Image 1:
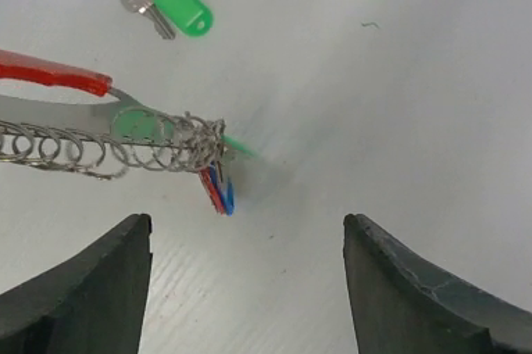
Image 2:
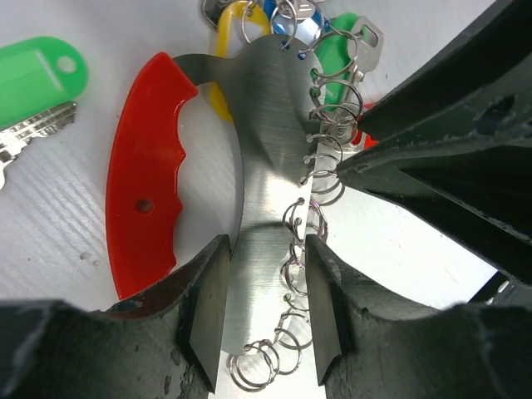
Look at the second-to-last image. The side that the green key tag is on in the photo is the left.
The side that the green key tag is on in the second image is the left.
